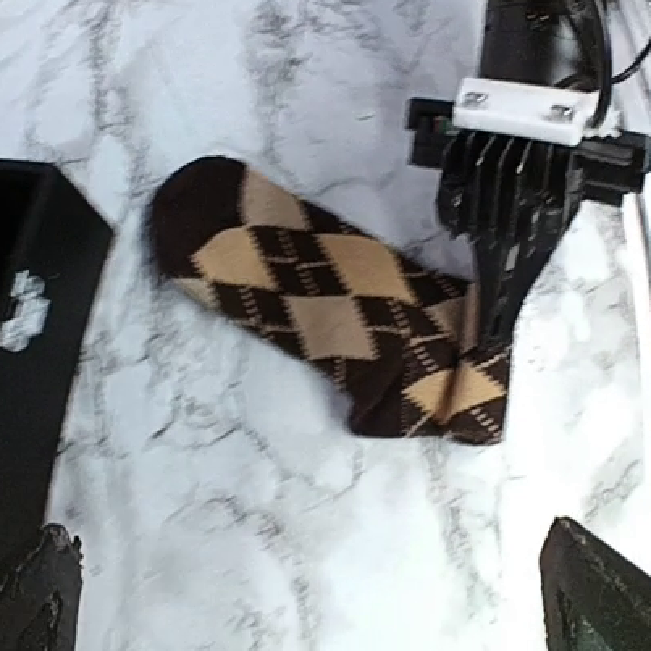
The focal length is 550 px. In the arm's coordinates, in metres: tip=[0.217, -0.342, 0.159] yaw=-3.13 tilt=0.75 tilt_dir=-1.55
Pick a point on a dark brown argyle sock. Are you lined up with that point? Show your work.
Dark brown argyle sock: at (385, 323)
Going straight down, the gripper lands at: (317, 497)
Offset right in the picture ≈ 0.034 m
Offset up in the picture ≈ 0.079 m
Picture right, in the arm's axes = (cos(yaw), sin(yaw)) = (cos(-3.13), sin(-3.13)) = (-1.000, -0.012)
Picture up, in the arm's axes = (-sin(yaw), cos(yaw)) = (0.012, -1.000)
Move = offset right * picture right + offset up * picture up = 0.034 * (-1.000, -0.012) + 0.079 * (0.012, -1.000) = (-0.033, -0.079) m
Goal = tip + move = (0.217, -0.342) + (-0.033, -0.079) = (0.184, -0.421) m
Length of the move = sqrt((-0.033)^2 + (-0.079)^2) = 0.086 m
Lined up (within 0.02 m)? 0.086 >= 0.02, so no
